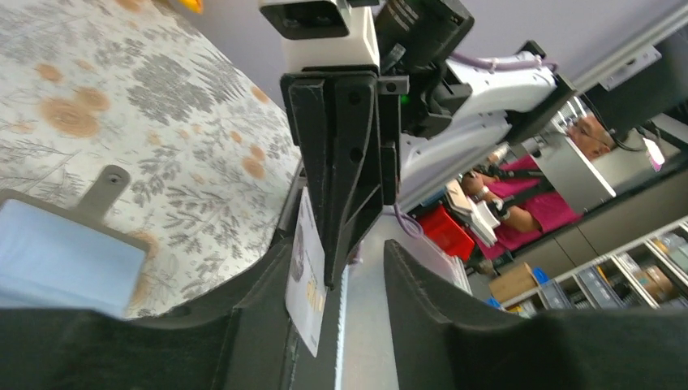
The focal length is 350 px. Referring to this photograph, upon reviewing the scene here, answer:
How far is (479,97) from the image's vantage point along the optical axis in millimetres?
372

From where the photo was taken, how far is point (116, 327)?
0.111 ft

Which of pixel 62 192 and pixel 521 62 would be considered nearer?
pixel 62 192

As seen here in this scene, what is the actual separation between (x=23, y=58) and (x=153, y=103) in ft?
0.391

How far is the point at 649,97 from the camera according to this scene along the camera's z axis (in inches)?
30.51

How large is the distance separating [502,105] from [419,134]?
0.153m

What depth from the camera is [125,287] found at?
257 mm

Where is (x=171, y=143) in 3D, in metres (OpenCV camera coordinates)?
(-0.202, -0.064, 0.403)

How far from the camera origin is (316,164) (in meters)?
0.211

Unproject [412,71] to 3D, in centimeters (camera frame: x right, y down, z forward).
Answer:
(5.3, -10.2, 27.8)

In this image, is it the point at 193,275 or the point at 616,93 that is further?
the point at 616,93

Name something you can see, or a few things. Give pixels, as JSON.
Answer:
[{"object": "pale card", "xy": [305, 276]}]

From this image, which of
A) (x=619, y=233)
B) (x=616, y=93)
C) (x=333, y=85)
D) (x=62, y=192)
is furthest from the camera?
(x=619, y=233)

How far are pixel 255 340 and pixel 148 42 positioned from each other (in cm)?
54.7

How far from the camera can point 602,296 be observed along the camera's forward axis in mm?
3431

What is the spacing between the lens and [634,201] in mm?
3910

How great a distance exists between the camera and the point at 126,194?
1.049 feet

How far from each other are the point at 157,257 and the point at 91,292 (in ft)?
0.233
